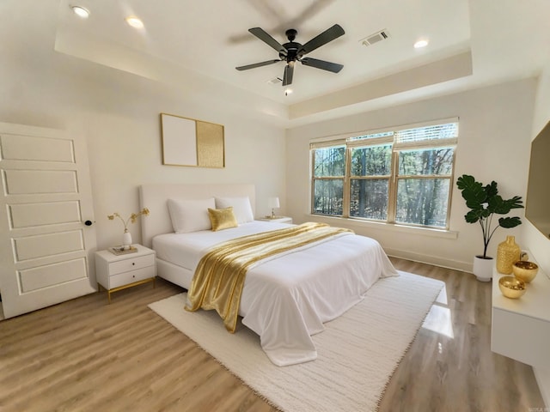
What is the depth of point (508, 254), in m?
1.945
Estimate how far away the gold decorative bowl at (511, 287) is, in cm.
147.2
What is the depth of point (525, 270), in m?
1.634
